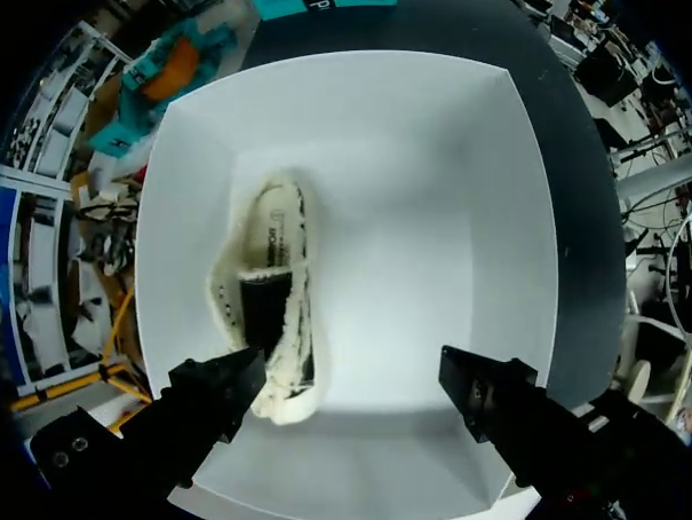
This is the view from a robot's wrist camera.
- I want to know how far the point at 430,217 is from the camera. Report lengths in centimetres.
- It's about 24.8 centimetres away.
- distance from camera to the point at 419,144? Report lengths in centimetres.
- 25.3 centimetres.
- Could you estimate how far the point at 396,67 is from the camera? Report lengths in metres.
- Maybe 0.137 metres.
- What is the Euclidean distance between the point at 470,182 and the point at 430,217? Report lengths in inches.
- It's about 2.4 inches.
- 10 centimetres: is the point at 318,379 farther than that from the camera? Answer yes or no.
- Yes
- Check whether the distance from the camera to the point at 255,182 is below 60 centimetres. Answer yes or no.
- Yes
